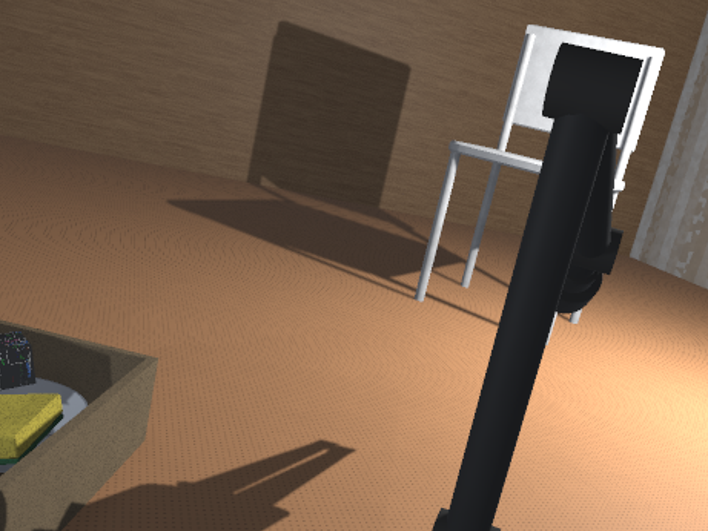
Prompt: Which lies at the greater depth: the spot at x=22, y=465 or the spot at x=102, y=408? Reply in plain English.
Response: It's the spot at x=102, y=408.

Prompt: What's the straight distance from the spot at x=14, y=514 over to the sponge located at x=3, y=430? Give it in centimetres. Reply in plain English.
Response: Straight line: 11.4 cm.

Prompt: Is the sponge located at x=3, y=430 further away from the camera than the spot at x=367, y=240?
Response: nope

